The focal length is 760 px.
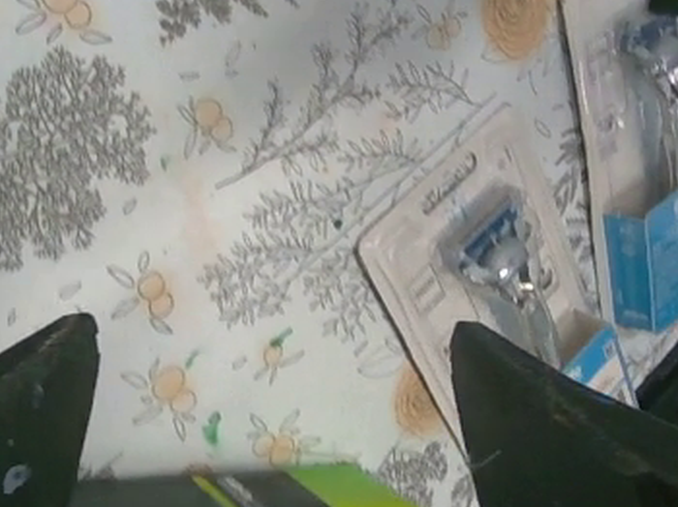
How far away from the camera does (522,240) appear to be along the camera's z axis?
1.111 ft

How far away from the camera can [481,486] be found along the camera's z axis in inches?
5.19

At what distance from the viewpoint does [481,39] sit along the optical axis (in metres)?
0.321

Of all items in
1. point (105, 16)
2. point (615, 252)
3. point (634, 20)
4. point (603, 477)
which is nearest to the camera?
point (603, 477)

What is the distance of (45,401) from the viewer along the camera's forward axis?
0.376ft

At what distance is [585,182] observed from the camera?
381 millimetres

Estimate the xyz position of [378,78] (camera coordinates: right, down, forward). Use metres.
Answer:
(0.015, -0.067, 0.293)

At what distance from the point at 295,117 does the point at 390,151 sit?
1.86 inches

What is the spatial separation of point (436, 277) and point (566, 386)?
0.219 m

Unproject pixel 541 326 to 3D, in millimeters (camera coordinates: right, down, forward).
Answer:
(90, 32, 347)

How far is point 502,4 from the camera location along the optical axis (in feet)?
1.063

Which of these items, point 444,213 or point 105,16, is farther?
point 444,213

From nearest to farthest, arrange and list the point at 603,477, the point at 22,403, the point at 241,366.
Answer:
the point at 603,477, the point at 22,403, the point at 241,366

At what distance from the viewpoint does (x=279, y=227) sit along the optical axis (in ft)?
0.914

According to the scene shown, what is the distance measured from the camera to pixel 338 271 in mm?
299

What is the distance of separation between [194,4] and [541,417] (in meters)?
0.188

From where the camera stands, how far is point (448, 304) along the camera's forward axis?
33.5 cm

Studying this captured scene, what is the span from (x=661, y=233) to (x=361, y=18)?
0.199m

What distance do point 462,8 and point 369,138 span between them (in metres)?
0.068

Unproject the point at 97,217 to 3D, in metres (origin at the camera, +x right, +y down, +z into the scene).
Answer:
(-0.077, -0.011, 0.237)

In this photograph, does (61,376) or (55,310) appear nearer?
(61,376)

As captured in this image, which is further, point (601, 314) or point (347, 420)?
point (601, 314)
